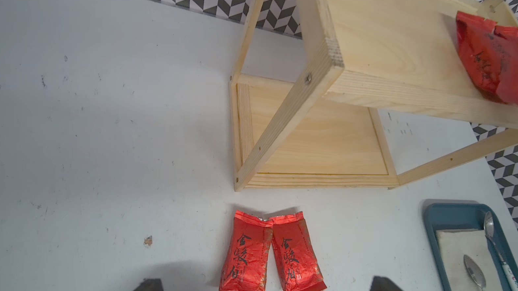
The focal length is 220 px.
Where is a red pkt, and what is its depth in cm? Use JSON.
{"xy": [297, 264], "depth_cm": 28.8}
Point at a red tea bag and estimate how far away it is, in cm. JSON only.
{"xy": [489, 55], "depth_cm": 21.0}
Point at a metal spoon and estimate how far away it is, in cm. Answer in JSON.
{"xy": [509, 278], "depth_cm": 42.2}
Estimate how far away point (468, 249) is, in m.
0.418
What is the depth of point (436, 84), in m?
0.192
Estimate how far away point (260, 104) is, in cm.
37.4
